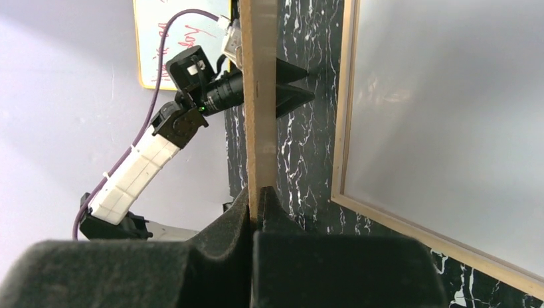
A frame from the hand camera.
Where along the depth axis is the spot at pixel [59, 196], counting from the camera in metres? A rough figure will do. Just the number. 0.80
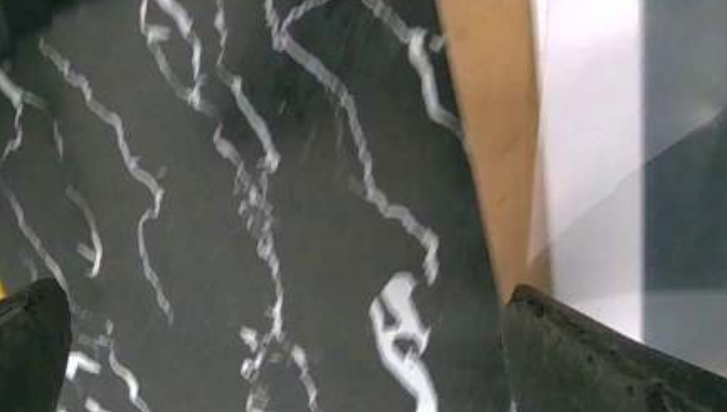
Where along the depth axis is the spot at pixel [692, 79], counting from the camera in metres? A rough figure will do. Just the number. 0.13
